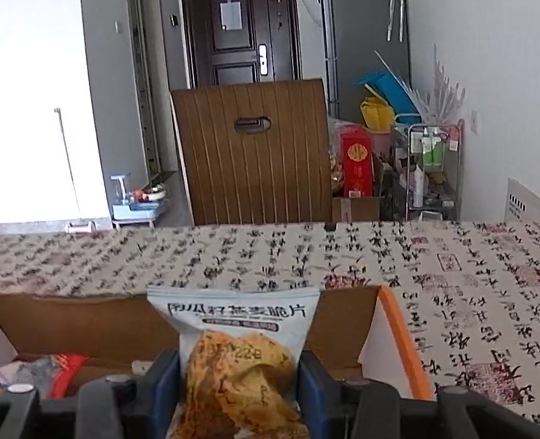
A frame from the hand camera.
From the camera's viewpoint, the farther of the crisp packet at pixel x=237, y=362 and the point at x=446, y=273 is the point at x=446, y=273.
Seen from the camera, of the point at x=280, y=276 and the point at x=274, y=48 the further one is the point at x=274, y=48.
Measured point to point, the point at x=68, y=2 and the crisp packet at pixel x=237, y=362 are 2.85 m apart.
The direct distance between the point at x=280, y=276 and the point at x=252, y=77 works out to 4.34 m.
